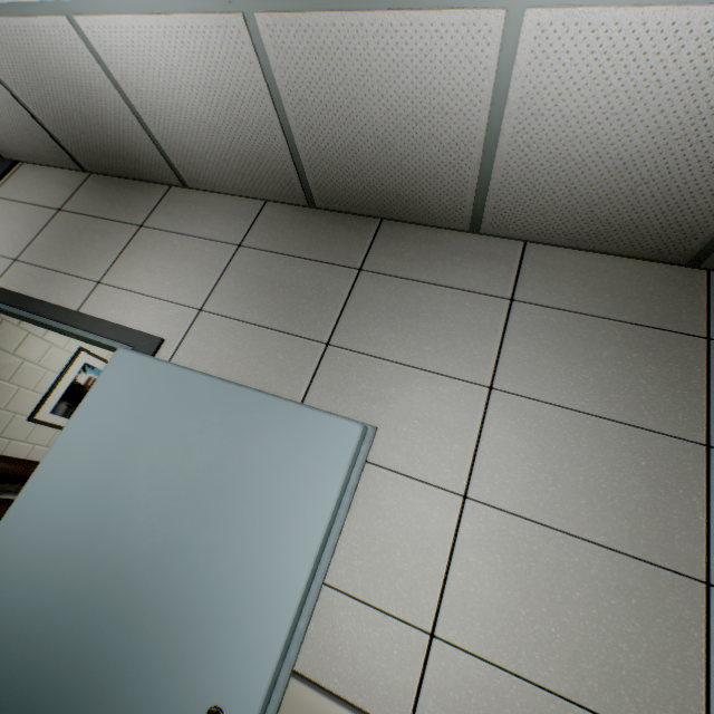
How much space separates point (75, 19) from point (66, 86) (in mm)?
541

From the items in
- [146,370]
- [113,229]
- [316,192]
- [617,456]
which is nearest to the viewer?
[617,456]

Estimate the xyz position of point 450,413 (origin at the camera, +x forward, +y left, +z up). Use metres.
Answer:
(1.59, -0.41, -0.25)

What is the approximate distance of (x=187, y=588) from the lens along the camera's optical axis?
1275 millimetres

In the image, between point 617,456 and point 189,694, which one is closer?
point 189,694

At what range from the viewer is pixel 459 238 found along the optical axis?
6.54 ft

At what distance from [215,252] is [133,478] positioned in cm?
138

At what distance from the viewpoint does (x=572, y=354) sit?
1616 millimetres

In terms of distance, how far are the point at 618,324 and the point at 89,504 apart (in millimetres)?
2472

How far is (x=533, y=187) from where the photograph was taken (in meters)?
1.61

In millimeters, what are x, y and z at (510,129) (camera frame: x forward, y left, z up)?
(1432, -615, 910)

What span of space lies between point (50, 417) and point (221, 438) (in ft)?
12.1

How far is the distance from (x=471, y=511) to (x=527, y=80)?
1606 millimetres

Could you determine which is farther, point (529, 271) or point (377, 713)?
point (529, 271)

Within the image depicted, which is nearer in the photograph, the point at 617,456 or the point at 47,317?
the point at 617,456

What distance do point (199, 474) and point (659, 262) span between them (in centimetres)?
233

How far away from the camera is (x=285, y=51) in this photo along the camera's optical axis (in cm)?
147

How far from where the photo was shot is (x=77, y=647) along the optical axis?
4.18 feet

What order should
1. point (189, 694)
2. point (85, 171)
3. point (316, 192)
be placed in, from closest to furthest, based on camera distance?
point (189, 694) < point (316, 192) < point (85, 171)

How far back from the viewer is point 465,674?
47.6 inches

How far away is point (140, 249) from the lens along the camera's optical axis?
2367 millimetres

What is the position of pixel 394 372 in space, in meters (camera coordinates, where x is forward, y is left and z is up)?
(1.71, -0.18, -0.07)

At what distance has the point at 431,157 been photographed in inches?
65.4
